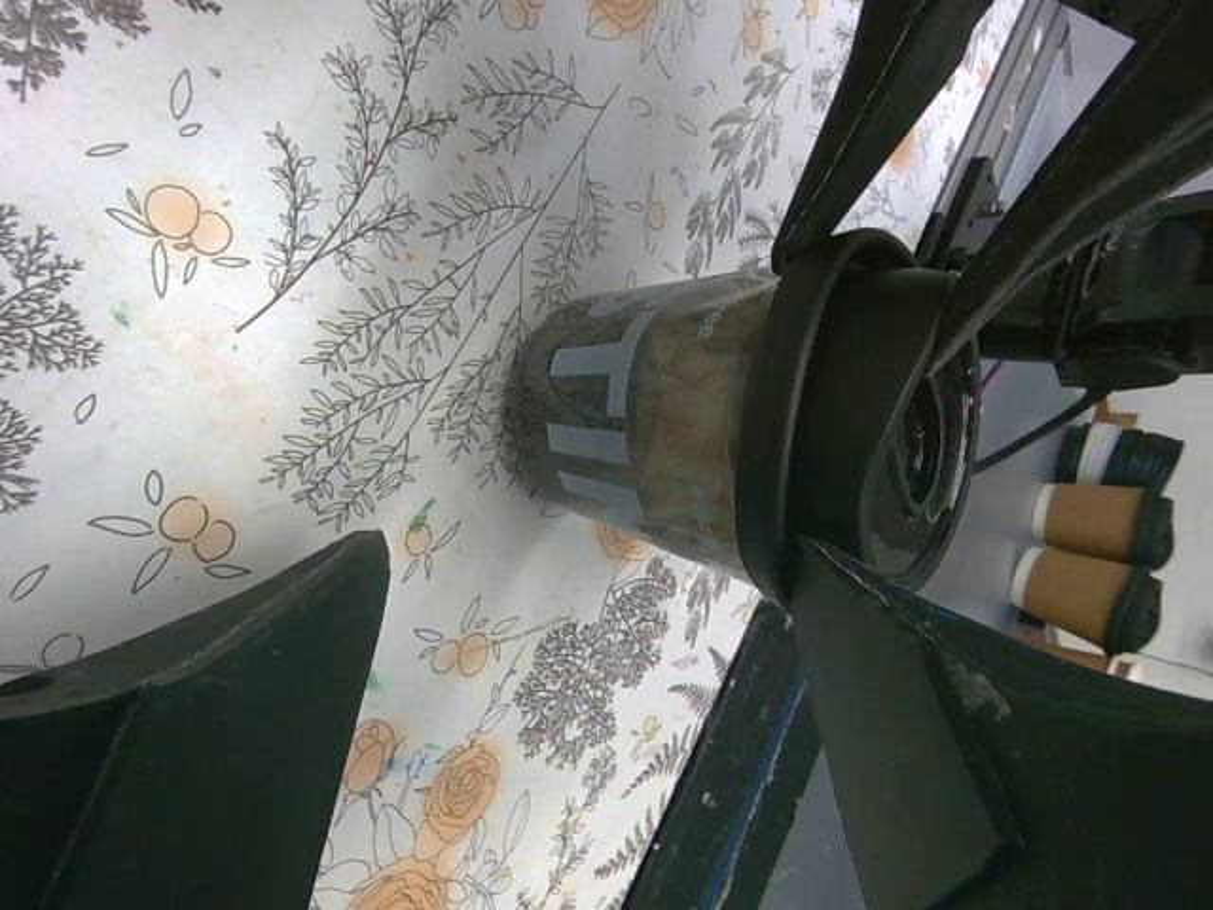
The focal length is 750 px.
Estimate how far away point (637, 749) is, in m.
0.283
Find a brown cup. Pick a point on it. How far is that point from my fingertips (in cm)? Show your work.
Where the fingertips would meet: pixel (584, 552), depth ≈ 14.9 cm
Brown cup: pixel (1105, 601), depth ≈ 63.6 cm
Ahead = object depth - fingertip depth = 63.6 - 14.9 = 48.7 cm
Right of the fingertips ≈ 44.7 cm
Down from the fingertips ≈ 10.3 cm
Distance = sqrt(ahead^2 + right^2 + down^2) = sqrt(48.7^2 + 44.7^2 + 10.3^2) = 66.9 cm
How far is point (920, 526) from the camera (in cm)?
16.0
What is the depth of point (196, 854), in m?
0.080
